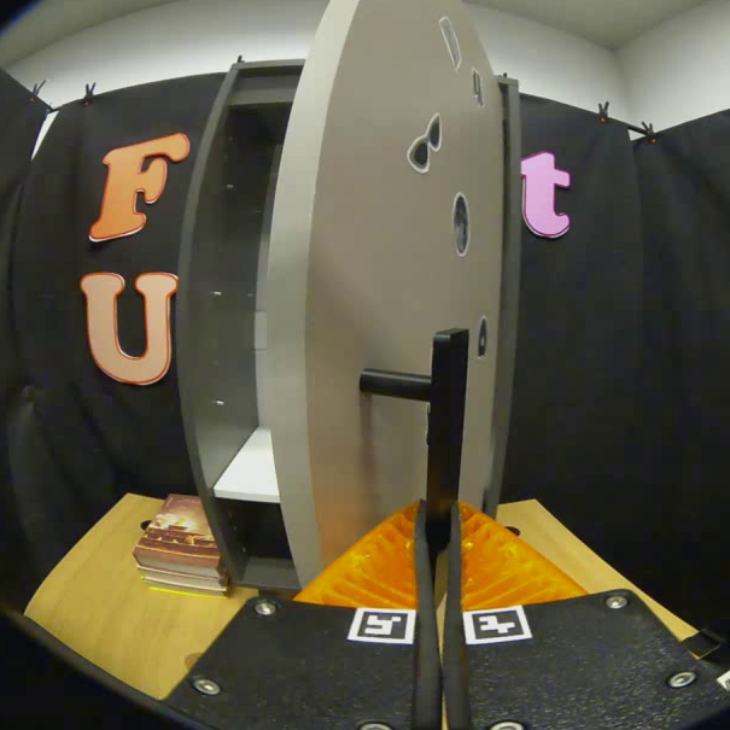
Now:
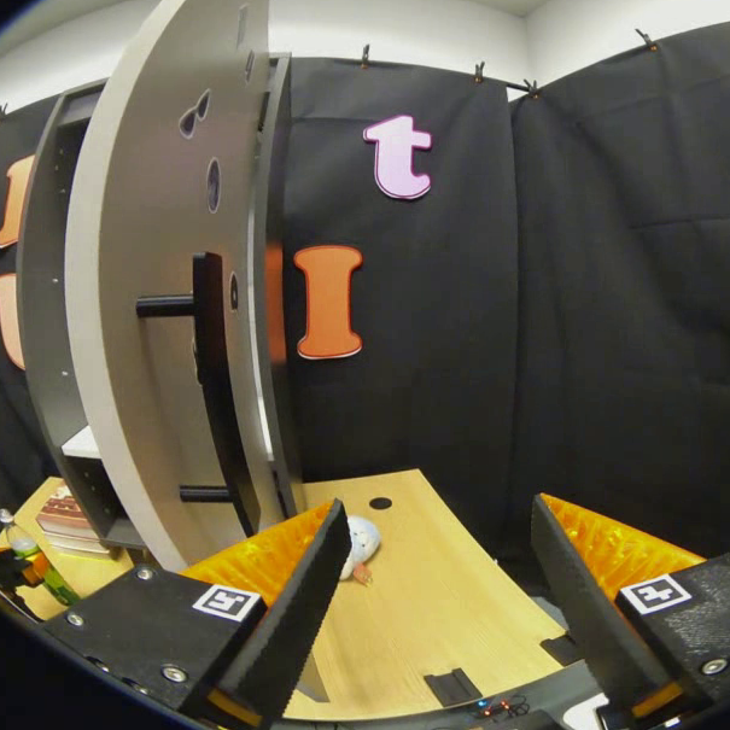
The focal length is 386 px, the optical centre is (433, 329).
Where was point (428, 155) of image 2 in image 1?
[567, 194]
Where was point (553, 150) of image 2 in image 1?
[674, 195]
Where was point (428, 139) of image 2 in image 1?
[568, 178]
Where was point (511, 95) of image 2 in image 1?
[630, 137]
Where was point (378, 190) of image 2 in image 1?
[526, 227]
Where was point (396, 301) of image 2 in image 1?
[536, 336]
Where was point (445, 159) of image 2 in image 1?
[581, 199]
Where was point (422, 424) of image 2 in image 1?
[541, 455]
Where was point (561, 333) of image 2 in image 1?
[679, 373]
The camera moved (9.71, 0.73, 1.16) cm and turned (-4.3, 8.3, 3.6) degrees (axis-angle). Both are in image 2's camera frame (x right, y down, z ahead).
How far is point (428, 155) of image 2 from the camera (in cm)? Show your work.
Match in image 1: (567, 194)
Lens distortion: too large to triangulate
Estimated depth: about 42.9 cm
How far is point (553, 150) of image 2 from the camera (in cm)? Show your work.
Match in image 1: (674, 195)
Lens distortion: too large to triangulate
Estimated depth: about 45.2 cm
